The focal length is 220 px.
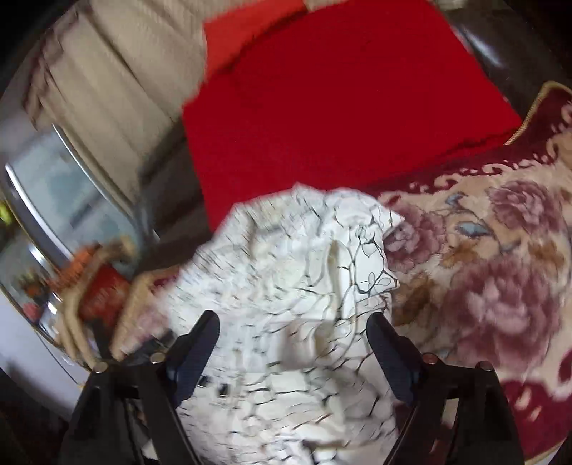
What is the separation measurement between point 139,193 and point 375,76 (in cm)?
110.1

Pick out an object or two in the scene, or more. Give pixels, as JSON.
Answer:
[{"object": "floral blanket", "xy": [482, 271]}, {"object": "shirt", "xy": [303, 279]}]

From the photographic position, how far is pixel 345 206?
0.833 feet

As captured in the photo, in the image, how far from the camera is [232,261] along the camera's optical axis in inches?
17.75

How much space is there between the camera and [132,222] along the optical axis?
120.8 centimetres

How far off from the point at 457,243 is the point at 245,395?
1.027 ft

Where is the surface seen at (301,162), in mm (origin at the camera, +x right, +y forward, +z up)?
(27, 488, 206)

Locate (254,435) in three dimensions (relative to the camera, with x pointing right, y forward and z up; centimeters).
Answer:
(-3.7, 16.8, -19.4)

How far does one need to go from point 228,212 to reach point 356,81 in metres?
0.488

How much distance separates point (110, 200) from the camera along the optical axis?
1073 millimetres

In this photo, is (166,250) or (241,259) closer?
(241,259)

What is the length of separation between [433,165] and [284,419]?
1.563ft

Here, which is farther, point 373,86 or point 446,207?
point 373,86

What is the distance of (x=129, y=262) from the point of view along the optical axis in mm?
895

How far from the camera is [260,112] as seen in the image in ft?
1.652

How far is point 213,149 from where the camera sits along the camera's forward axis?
1.935ft

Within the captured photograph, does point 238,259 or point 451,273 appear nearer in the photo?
point 451,273

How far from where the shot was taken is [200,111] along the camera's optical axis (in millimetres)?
579
